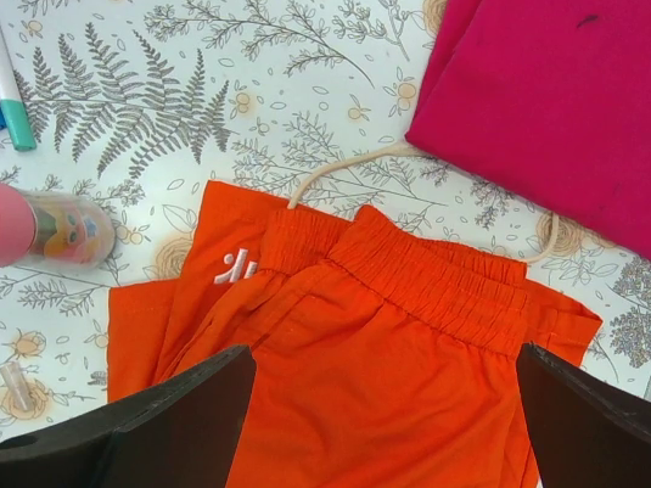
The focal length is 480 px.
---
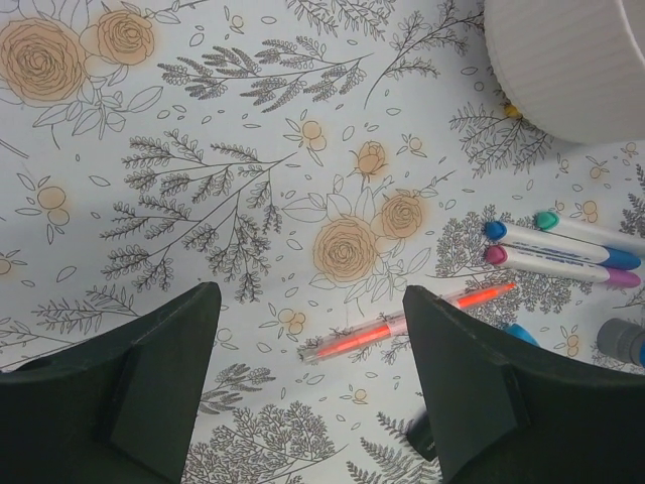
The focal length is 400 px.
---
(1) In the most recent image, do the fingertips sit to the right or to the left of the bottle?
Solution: left
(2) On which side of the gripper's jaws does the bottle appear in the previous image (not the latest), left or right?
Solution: left
